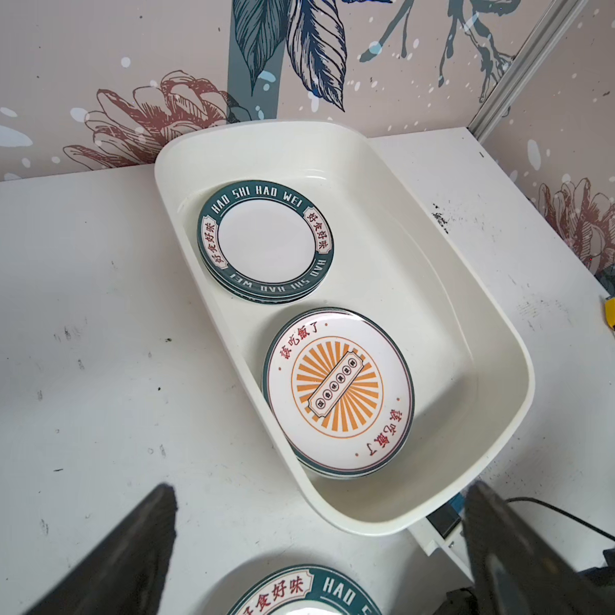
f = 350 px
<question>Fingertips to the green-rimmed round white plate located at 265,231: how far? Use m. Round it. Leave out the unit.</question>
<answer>0.41</answer>
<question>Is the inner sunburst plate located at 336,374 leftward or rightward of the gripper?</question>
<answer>right</answer>
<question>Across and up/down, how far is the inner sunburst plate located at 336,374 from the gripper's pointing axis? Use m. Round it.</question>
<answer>right: 0.02 and down: 0.17</answer>
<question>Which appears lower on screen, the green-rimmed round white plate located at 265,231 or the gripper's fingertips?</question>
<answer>the gripper's fingertips</answer>
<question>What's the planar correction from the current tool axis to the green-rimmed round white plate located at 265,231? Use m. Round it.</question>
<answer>left: 0.07 and down: 0.05</answer>
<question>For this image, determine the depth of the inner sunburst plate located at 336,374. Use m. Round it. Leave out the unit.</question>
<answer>0.41</answer>
